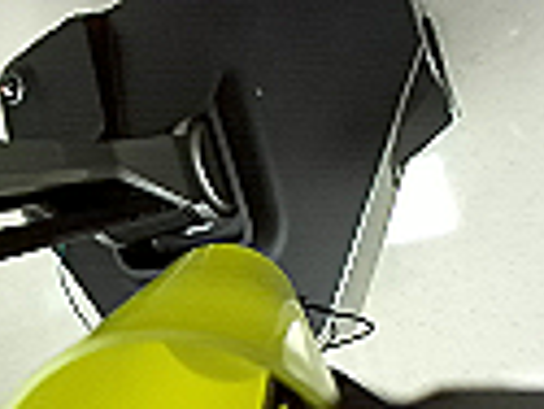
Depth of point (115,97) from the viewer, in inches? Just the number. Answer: 23.0
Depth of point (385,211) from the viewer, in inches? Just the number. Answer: 20.1
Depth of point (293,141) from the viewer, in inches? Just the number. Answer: 17.7
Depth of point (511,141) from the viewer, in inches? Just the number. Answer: 25.7
